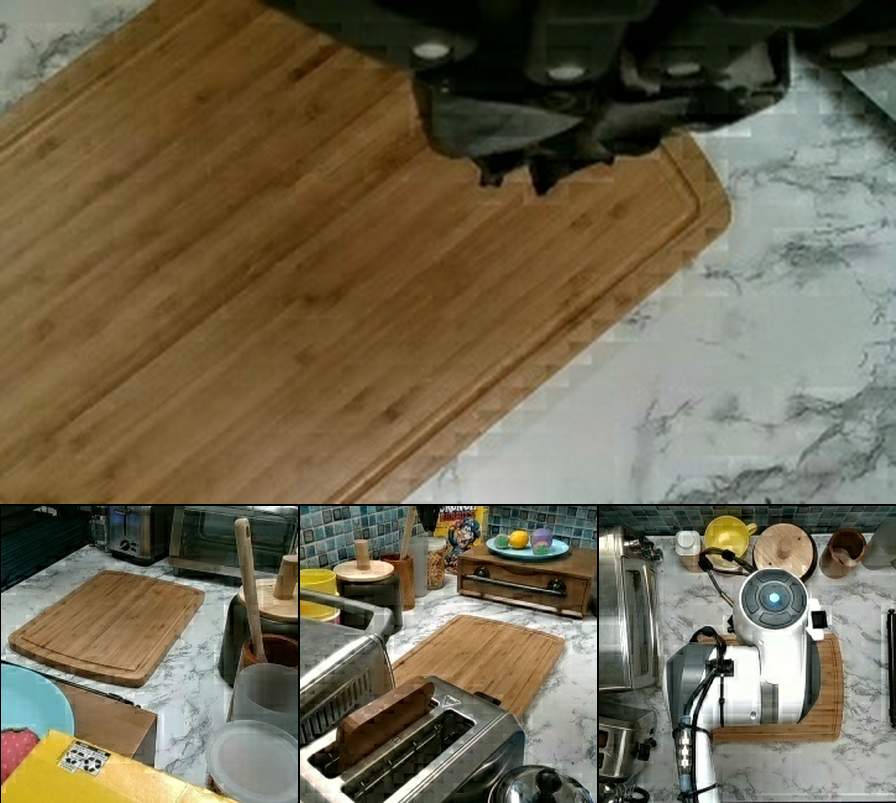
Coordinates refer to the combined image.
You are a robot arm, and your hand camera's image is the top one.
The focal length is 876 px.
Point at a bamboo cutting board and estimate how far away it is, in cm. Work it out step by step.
Pixel: (234, 343)
Edge pixels: (90, 52), (437, 467)
Span in the image = √((437 − 90)² + (467 − 52)²) = 541 px
Actual span ≈ 29.1 cm
Depth = focal length × actual span / span in the image = 876 × 29.1 / 541 = 47.1 cm
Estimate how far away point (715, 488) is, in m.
0.456
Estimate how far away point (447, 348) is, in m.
0.449
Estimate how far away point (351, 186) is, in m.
0.464
